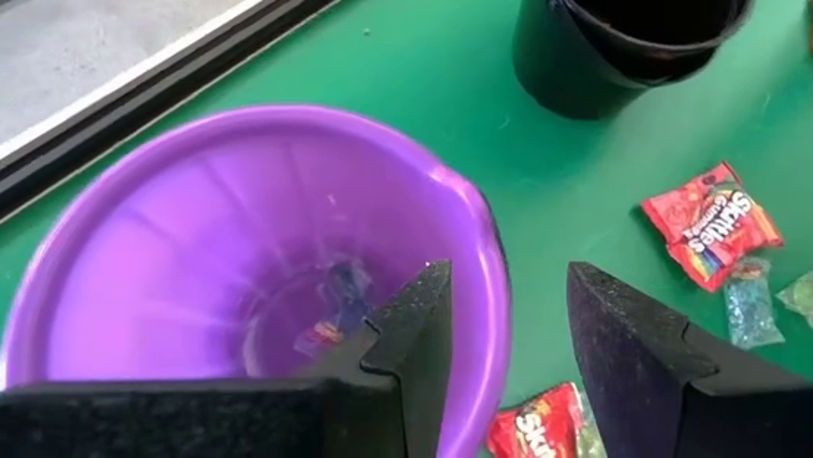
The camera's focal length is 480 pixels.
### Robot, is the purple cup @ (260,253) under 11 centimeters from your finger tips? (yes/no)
no

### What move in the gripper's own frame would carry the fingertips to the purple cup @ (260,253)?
13.0 centimeters to the left, 6.7 centimeters down, 14.8 centimeters forward

